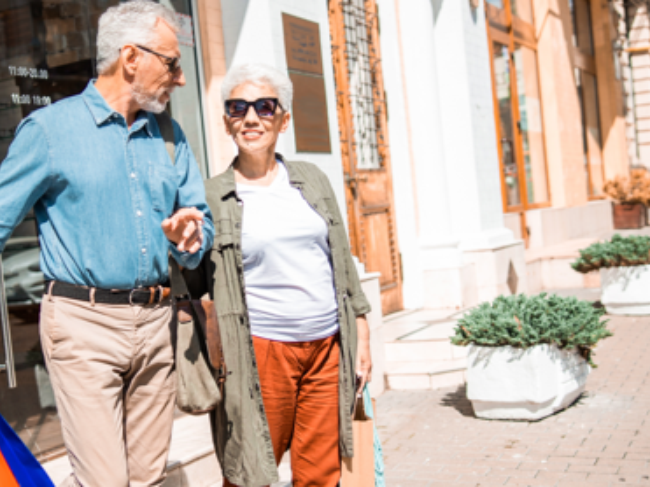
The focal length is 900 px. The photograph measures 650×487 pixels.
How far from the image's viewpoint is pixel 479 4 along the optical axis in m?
10.4

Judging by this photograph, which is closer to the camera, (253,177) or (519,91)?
(253,177)

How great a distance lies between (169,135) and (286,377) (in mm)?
985

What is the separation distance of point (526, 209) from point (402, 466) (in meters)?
9.05

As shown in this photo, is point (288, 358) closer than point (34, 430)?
Yes

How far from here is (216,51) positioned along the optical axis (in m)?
5.94

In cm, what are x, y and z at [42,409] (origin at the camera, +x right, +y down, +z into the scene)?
(-162, 95, 503)

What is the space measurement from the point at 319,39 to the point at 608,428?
3490 mm

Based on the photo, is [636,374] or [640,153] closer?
[636,374]

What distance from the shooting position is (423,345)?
7008mm

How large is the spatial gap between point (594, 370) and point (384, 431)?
7.09 feet

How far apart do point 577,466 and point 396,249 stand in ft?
15.0

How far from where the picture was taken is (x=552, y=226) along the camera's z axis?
14.3m

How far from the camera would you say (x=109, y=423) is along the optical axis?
2427 millimetres

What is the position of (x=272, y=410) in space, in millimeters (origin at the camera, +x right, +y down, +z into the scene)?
(-189, 598, 3221)

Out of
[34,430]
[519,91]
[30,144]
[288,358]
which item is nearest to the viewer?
[30,144]

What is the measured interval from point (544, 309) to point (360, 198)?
2.98 m

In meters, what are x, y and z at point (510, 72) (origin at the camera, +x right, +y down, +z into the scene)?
(2.55, -2.36, 12.82)

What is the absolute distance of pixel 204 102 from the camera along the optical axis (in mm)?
5673

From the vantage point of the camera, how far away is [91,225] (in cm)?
243

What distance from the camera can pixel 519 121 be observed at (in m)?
13.4

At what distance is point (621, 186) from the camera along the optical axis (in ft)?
58.0

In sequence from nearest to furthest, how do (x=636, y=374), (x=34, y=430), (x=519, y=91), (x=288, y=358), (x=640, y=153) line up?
1. (x=288, y=358)
2. (x=34, y=430)
3. (x=636, y=374)
4. (x=519, y=91)
5. (x=640, y=153)
